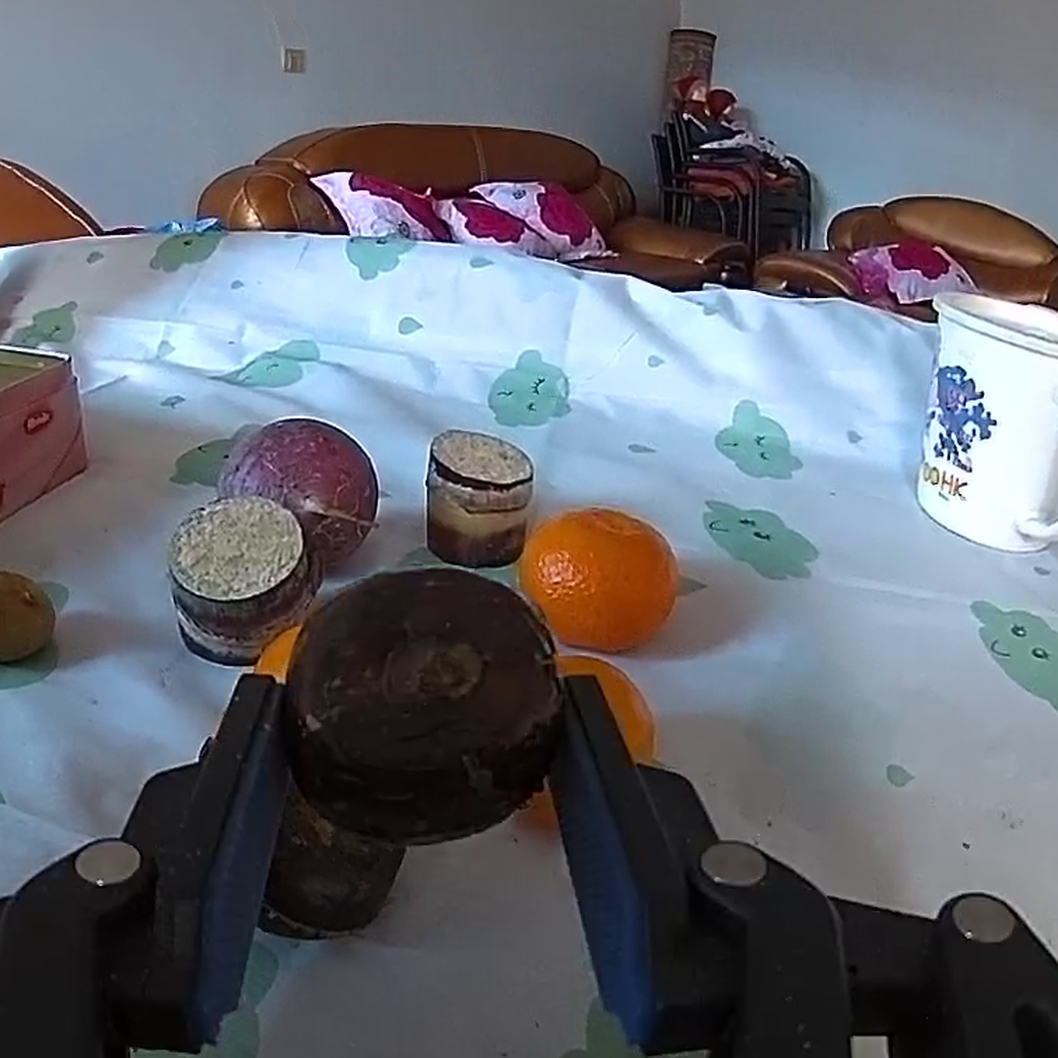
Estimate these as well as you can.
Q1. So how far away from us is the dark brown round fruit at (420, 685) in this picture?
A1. 10.6 centimeters

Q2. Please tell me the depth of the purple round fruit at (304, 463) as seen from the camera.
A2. 26.2 centimeters

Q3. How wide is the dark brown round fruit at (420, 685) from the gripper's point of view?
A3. 3.5 centimeters

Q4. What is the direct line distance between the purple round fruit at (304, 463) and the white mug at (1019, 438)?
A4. 28.4 centimeters

